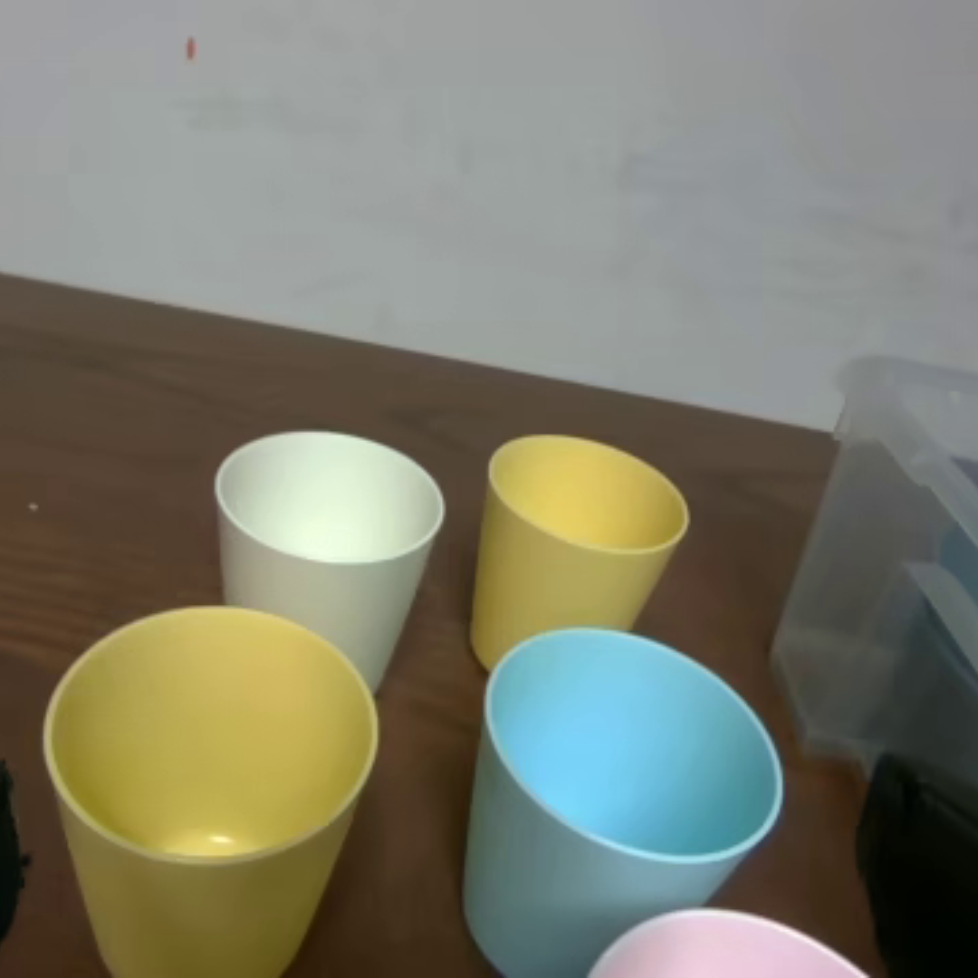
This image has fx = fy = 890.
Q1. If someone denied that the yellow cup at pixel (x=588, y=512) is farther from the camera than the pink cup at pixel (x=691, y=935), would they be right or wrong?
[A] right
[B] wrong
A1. B

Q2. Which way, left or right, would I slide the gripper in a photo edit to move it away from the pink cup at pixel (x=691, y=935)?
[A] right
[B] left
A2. B

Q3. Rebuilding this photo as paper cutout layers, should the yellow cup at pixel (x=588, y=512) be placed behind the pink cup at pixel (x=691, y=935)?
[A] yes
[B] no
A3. A

